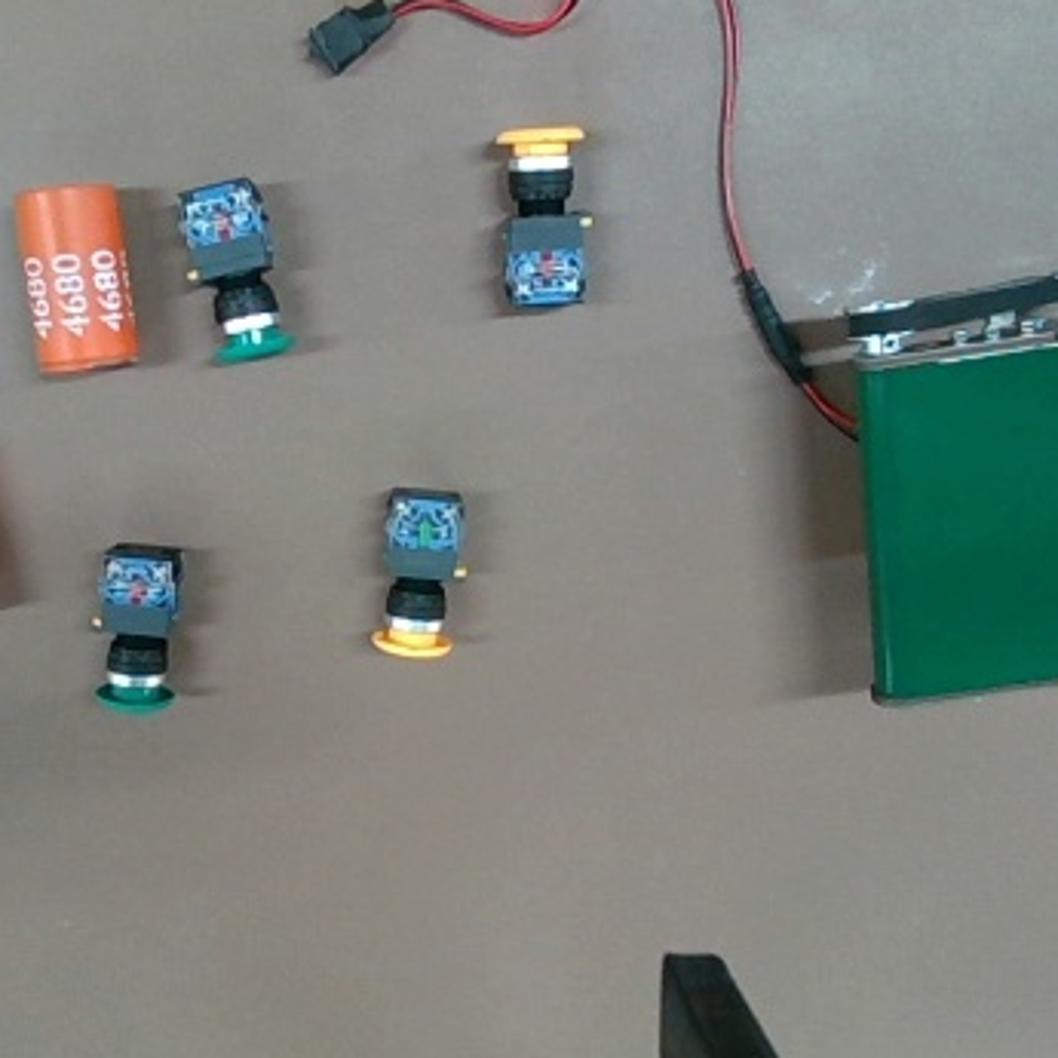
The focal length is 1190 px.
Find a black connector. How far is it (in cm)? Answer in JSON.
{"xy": [338, 41], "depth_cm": 52.5}
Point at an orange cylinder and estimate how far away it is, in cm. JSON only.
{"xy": [65, 231], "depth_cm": 51.7}
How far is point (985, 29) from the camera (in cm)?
53.3
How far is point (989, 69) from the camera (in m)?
0.54
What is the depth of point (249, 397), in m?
0.58
